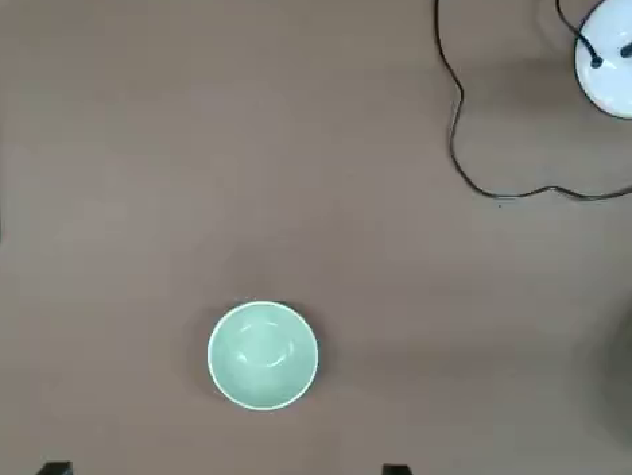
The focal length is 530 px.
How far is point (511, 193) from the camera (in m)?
0.592
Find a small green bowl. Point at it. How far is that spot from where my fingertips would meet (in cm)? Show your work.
Where the fingertips would meet: pixel (230, 472), depth: about 15.6 cm
Small green bowl: pixel (263, 356), depth: about 61.3 cm
Forward = object depth - fingertip depth = 61.3 - 15.6 = 45.7 cm
Right of the fingertips: about 1.4 cm
Down from the fingertips: about 1.2 cm
Straight-line distance = sqrt(forward^2 + right^2 + down^2) = sqrt(45.7^2 + 1.4^2 + 1.2^2) = 45.7 cm
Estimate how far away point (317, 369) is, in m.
0.626
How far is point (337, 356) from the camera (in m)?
0.622
